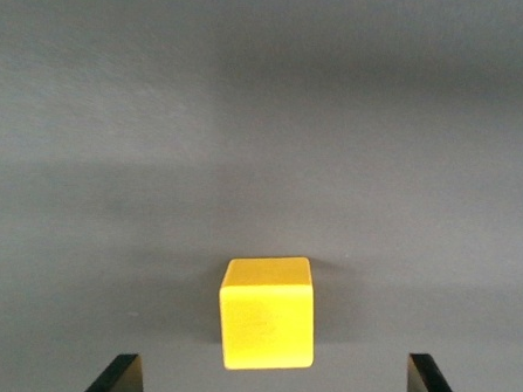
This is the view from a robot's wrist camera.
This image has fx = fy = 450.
For a two-finger grasp, how wide is the yellow block located at column 265, row 293? I need it in centimeters. Just the number. -> 5
So how far away from us is the yellow block located at column 265, row 293 in this picture? I need it in centimeters. Just the number. -> 24
